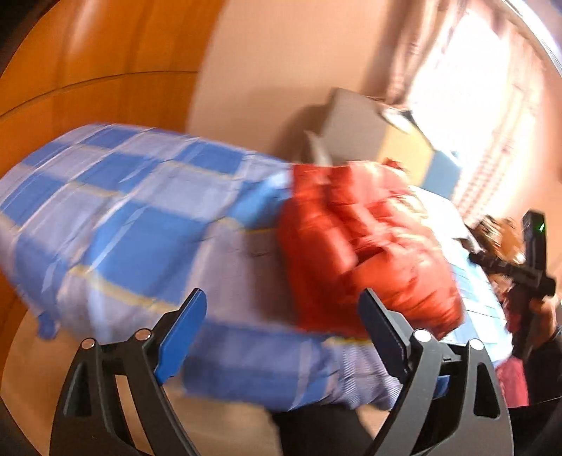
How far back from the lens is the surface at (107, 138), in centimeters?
~40.7 cm
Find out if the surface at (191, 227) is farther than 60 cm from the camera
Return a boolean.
false
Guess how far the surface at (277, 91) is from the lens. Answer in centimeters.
~121.9 cm
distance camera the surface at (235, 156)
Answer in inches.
~20.0 in
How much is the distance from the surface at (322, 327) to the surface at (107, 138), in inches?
~26.1 in
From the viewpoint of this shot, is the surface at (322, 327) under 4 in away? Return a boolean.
false
